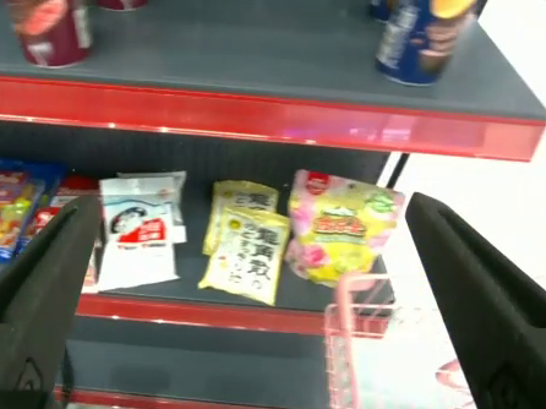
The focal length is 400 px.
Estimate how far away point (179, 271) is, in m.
0.742
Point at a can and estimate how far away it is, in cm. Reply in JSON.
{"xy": [52, 23], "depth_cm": 35.7}
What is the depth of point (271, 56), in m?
0.428
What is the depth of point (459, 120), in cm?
38.7
